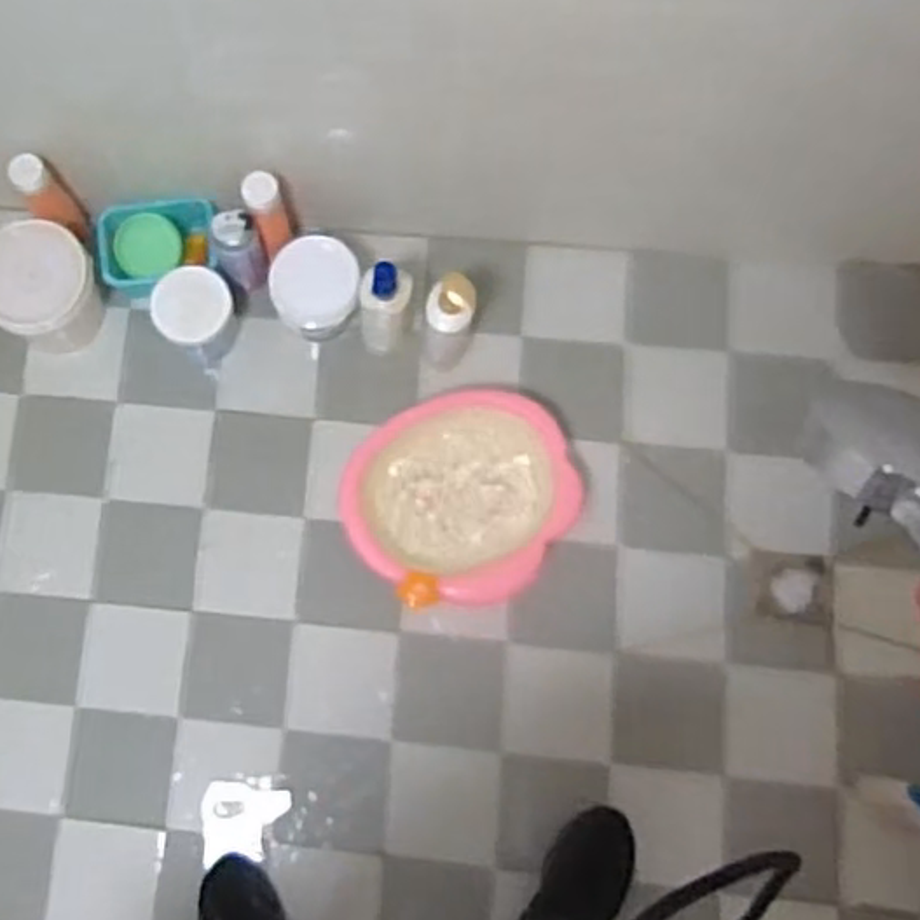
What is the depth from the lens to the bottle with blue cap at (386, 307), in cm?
149.5
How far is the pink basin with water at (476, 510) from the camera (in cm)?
154.9
